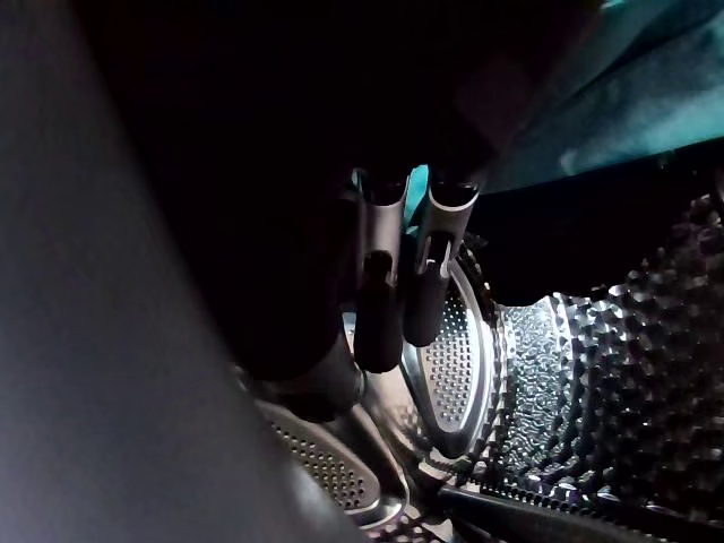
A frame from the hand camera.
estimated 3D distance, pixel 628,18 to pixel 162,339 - 19 cm
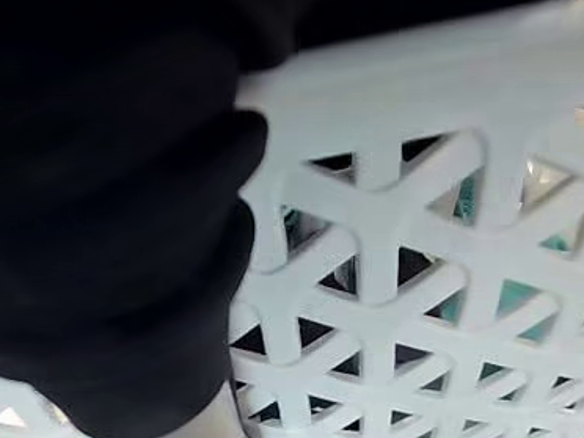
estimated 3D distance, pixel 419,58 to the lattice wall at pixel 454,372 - 7 cm
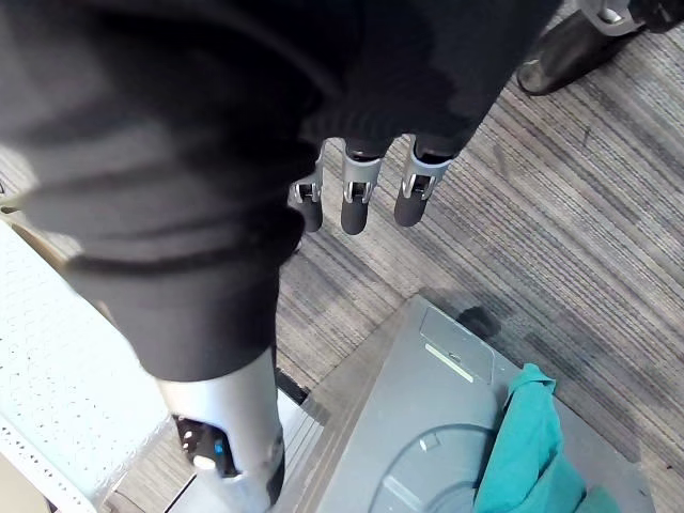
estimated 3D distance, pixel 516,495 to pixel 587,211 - 41 cm
